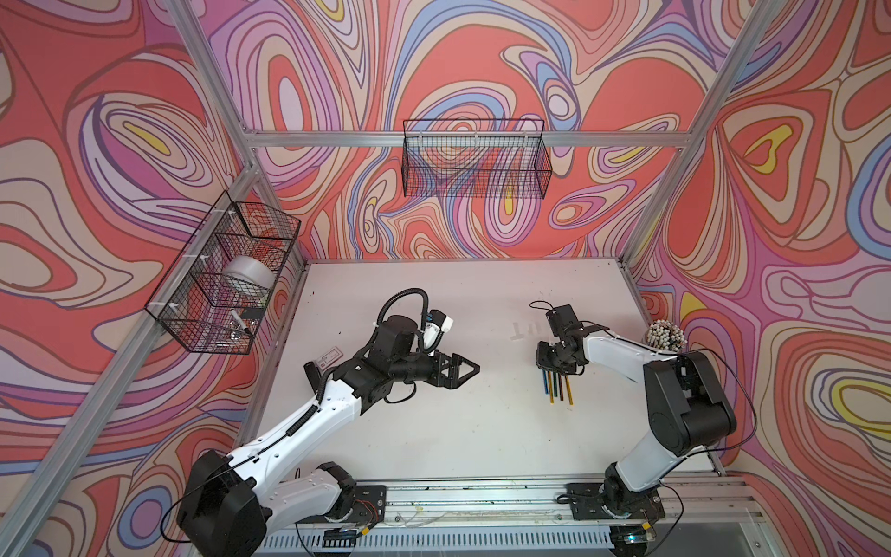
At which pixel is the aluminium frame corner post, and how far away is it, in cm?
(300, 257), 122.3 cm
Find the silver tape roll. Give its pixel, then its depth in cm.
(254, 277), 73.9 cm
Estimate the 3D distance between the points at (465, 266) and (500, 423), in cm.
58.0
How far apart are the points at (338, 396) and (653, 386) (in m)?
0.47
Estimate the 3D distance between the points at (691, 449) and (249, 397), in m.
1.02
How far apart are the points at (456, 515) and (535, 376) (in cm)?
39.2
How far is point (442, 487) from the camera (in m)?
0.78
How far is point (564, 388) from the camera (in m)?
0.92
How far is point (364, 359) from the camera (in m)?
0.61
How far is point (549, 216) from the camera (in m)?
1.14
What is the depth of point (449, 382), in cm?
64.7
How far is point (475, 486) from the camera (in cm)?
78.3
